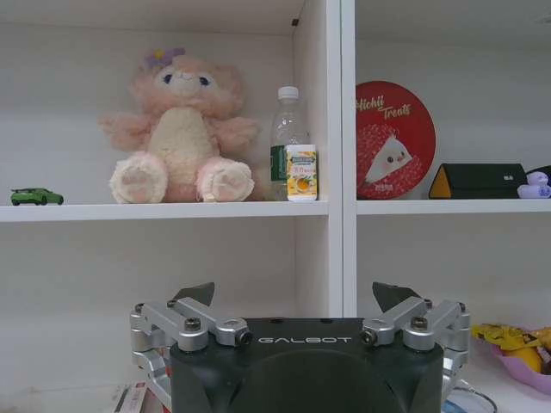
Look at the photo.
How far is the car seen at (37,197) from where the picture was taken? 453 mm
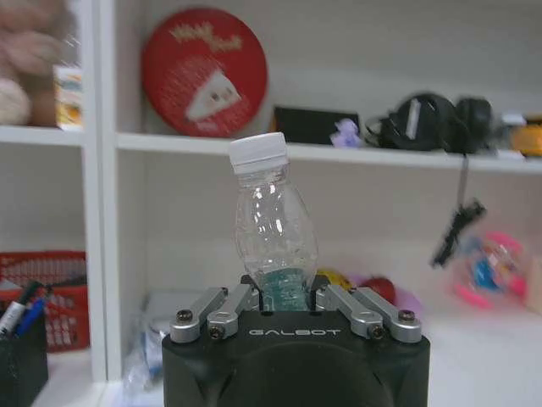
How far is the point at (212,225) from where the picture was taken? 695 mm
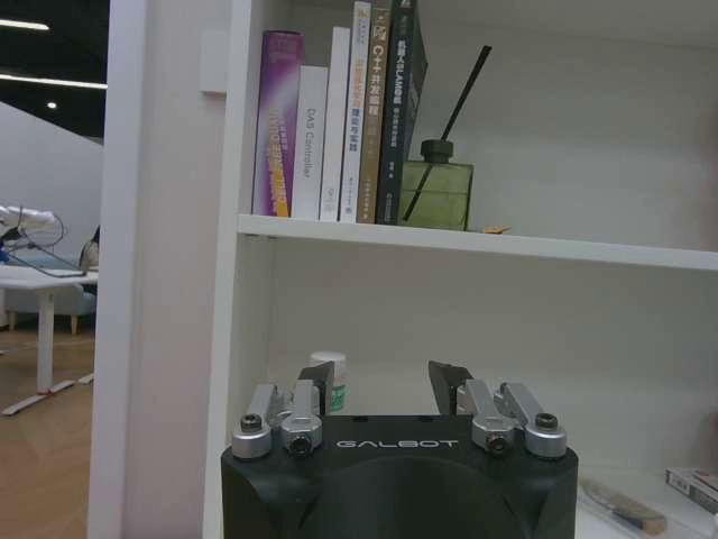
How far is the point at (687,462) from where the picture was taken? 712 mm
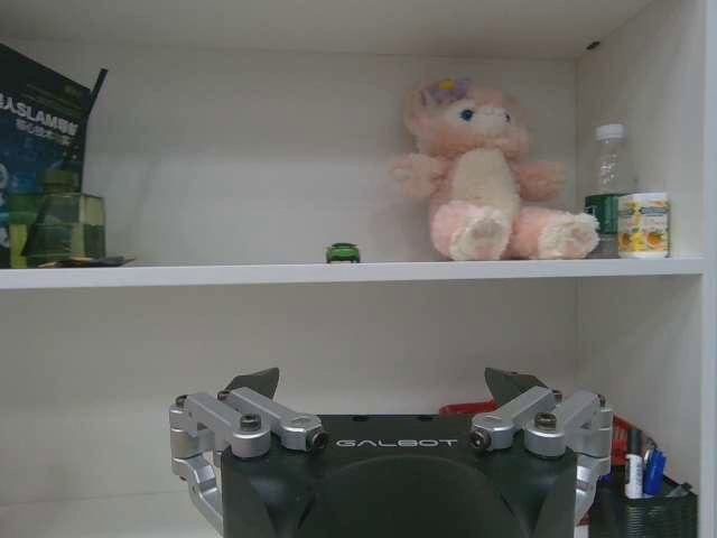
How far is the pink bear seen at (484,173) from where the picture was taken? 581 mm
